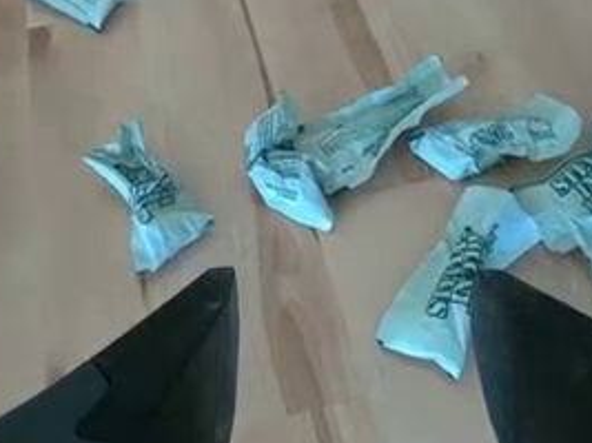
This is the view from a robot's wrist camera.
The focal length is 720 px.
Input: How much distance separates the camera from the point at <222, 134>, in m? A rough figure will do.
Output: 0.25 meters from the camera.
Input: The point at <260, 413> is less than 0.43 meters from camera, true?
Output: yes
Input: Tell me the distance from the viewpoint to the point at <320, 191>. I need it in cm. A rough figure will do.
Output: Close to 23 centimeters.
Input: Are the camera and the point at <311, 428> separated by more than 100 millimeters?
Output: yes
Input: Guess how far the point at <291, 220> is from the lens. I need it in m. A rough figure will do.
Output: Looks like 0.23 meters.
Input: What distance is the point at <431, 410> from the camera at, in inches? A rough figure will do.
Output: 8 inches from the camera.
